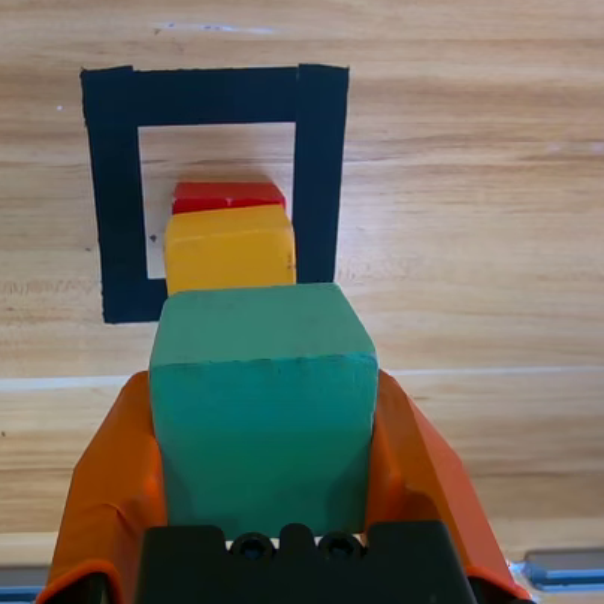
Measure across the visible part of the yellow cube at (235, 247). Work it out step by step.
Real size: about 3.8 cm
Edge pixels: (165, 253), (294, 243)
Size in pixels = sqrt((294 - 165)^2 + (253 - 243)^2) = 129 px
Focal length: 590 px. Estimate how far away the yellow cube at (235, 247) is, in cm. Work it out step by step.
Depth = focal length * real size / size in pixels = 590 * 3.8 / 129 = 17.4 cm
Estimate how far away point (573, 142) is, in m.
0.238
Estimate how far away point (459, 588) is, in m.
0.066
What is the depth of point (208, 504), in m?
0.117
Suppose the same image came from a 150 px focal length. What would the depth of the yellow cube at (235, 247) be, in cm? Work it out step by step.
Depth = focal length * real size / size in pixels = 150 * 3.8 / 129 = 4.4 cm
